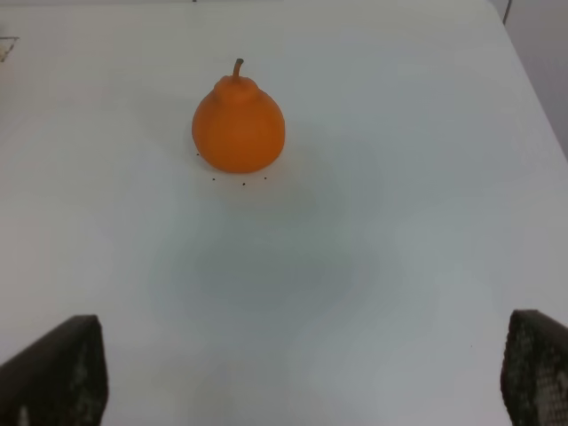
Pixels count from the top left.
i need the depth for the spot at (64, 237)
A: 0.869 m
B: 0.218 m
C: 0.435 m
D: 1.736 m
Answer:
C
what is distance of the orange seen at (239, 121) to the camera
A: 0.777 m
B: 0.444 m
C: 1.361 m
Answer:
B
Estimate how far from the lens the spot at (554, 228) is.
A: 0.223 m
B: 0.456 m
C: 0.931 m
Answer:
B
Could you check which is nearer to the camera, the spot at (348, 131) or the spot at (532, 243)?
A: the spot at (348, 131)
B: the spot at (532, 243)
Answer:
B
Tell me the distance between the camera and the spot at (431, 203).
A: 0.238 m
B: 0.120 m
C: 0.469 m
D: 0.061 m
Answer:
C
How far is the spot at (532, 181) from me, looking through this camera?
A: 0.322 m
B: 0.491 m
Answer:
B
